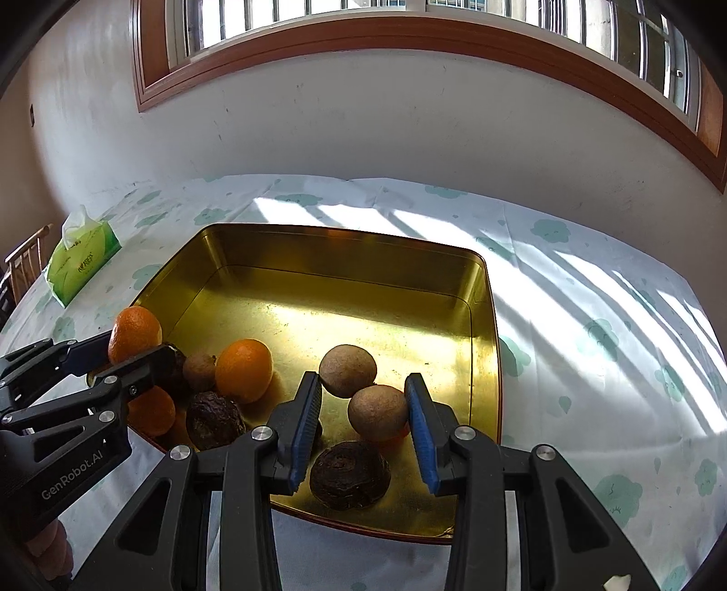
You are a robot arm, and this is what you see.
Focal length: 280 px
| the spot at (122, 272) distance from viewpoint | 263 mm |
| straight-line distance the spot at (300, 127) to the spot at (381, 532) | 602 mm |
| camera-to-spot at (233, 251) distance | 236 mm |
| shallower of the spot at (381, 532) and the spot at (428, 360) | the spot at (381, 532) |
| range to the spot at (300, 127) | 466 mm |
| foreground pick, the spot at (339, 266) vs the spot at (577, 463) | the spot at (577, 463) |
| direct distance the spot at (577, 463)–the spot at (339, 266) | 232 mm |
